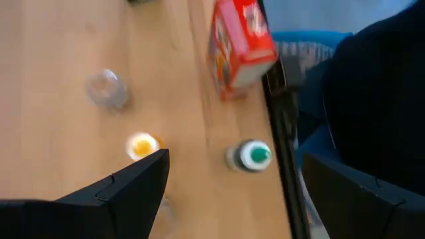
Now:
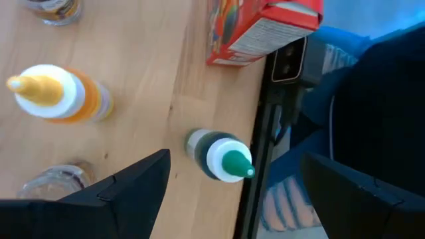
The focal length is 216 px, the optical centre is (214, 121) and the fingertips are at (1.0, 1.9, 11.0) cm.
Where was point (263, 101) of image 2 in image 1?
[272, 113]
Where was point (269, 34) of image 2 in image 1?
[251, 71]
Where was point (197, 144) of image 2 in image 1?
[233, 156]
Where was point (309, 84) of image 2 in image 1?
[297, 87]
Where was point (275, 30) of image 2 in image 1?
[253, 68]
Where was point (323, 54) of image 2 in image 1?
[298, 63]
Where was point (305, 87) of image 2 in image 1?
[295, 91]
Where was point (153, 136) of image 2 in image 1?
[201, 162]
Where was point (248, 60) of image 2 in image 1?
[247, 88]
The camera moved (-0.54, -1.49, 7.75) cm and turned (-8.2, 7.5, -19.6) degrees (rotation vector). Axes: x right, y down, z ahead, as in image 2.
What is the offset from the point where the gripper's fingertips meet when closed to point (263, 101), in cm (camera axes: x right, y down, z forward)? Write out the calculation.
Same point in image 1: (272, 113)
Lens distortion: small
With the camera's turn undone = (272, 113) rotated by (8.2, -7.5, 19.6) degrees = (248, 98)
Parallax in x = 248 − 263 = -15 px
Pixels from centre = 248 − 214 = 34 px
Depth = (focal length × move right − pixels from centre × move ahead) ÷ parallax = (216 × (-0.54) − 34 × 7.75) ÷ (-15) = (-116.64 − 263.5) ÷ (-15) = -380.14 ÷ (-15) = 25.3 cm
Right of the camera = (x − centre x) × depth ÷ focal length = (263 − 214) × 25.3 ÷ 216 = 5.7 cm
Down from the camera = (y − centre y) × depth ÷ focal length = (101 − 121) × 25.3 ÷ 216 = -2.3 cm
Offset = (right, down, depth) − fingertips = (5.7, -2.3, 25.3) − (1.0, 1.9, 11.0) = (4.7, -4.2, 14.3) cm
Would closing now pinch that exact spot? no
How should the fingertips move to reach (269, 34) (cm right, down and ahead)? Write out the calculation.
Same point in image 1: (251, 71)
Lens distortion: small
With the camera's turn undone = (251, 71) rotated by (8.2, -7.5, 19.6) degrees = (244, 50)
Parallax in x = 244 − 269 = -25 px
Pixels from centre = 244 − 214 = 30 px
Depth = (focal length × move right − pixels from centre × move ahead) ÷ parallax = (216 × (-0.54) − 30 × 7.75) ÷ (-25) = (-116.64 − 232.5) ÷ (-25) = -349.14 ÷ (-25) = 14.0 cm
Right of the camera = (x − centre x) × depth ÷ focal length = (269 − 214) × 14.0 ÷ 216 = 3.6 cm
Down from the camera = (y − centre y) × depth ÷ focal length = (34 − 121) × 14.0 ÷ 216 = -5.6 cm
Offset = (right, down, depth) − fingertips = (3.6, -5.6, 14.0) − (1.0, 1.9, 11.0) = (2.6, -7.5, 3.0) cm
Would closing now pinch that exact spot? no
